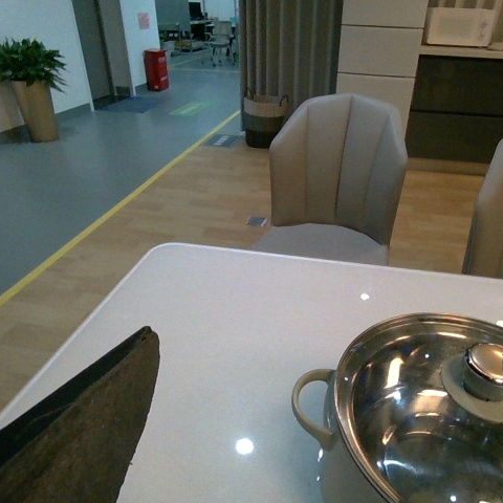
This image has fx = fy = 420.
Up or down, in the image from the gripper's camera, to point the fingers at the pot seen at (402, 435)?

down

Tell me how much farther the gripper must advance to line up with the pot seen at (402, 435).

8.0 in

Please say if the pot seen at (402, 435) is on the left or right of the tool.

right

